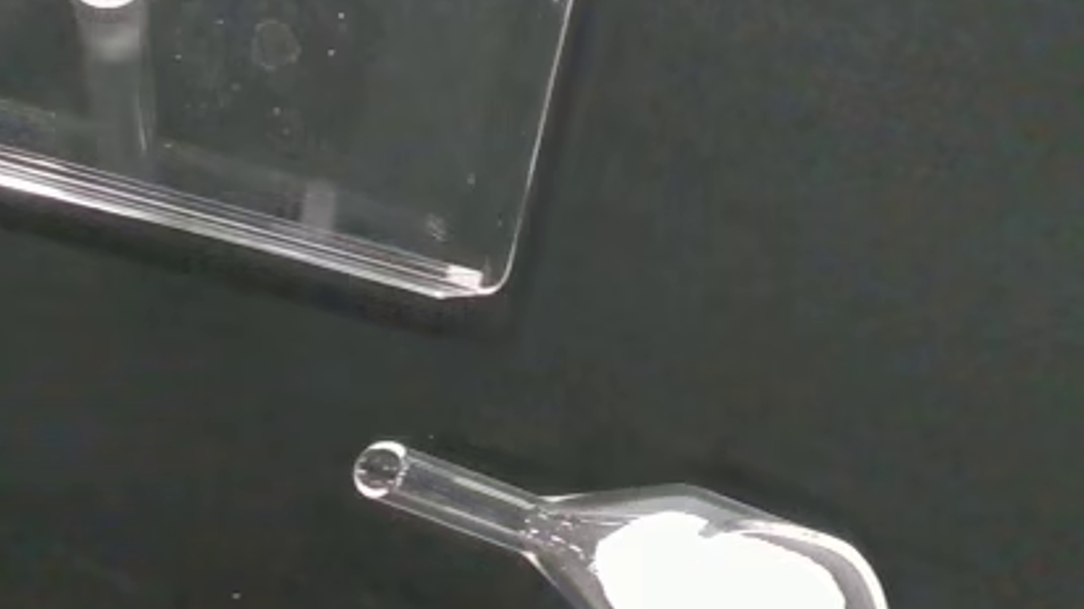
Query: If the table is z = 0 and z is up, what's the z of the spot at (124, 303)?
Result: 0mm.
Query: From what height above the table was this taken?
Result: 317mm.
